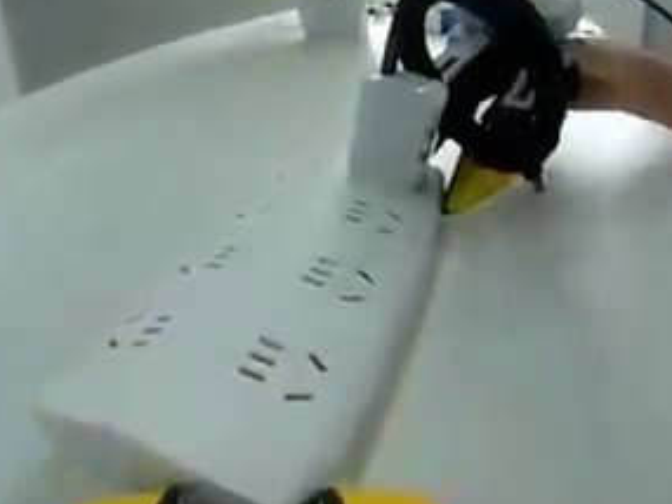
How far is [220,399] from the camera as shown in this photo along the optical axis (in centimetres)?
12.0

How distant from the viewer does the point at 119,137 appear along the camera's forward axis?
1.468ft

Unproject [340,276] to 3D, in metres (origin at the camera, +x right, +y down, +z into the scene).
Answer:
(0.002, 0.009, 0.172)

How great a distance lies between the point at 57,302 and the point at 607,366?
0.249m

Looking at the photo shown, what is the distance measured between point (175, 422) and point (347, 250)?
0.097 metres

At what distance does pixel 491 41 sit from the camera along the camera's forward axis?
0.291 m

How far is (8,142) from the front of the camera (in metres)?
0.506

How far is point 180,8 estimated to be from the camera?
7.445 feet

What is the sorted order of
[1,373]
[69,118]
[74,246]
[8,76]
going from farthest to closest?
[8,76], [69,118], [74,246], [1,373]

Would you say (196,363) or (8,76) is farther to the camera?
(8,76)

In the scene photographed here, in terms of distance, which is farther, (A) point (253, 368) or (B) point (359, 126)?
(B) point (359, 126)

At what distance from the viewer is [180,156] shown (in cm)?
37.7

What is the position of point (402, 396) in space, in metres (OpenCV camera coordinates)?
(0.024, 0.049, 0.165)

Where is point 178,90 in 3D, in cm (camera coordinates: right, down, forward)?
(-19.8, -21.1, 59.5)

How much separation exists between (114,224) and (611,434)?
28.5 cm

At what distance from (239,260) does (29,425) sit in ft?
0.336

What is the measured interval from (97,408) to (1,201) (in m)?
0.323

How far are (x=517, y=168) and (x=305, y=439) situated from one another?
0.608 feet

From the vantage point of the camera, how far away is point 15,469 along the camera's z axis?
134 mm

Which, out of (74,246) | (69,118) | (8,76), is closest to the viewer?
(74,246)

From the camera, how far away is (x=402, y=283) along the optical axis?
18.4 centimetres

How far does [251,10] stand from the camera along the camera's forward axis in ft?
7.202

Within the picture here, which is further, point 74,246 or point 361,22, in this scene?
point 361,22
